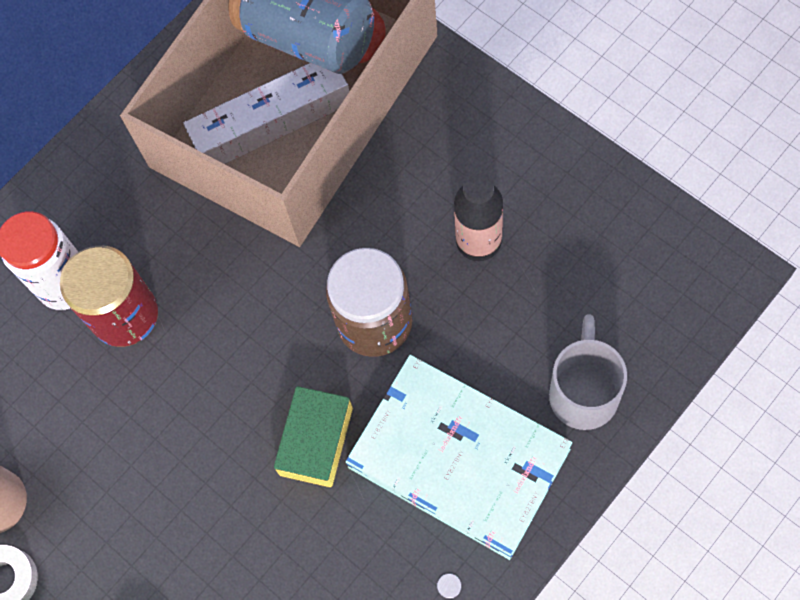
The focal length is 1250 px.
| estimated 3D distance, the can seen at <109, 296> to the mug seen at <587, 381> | 0.5 metres |
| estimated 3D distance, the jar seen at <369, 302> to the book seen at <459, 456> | 0.2 metres |
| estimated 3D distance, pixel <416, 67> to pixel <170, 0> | 0.7 metres |
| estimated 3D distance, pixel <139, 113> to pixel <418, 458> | 0.5 metres |
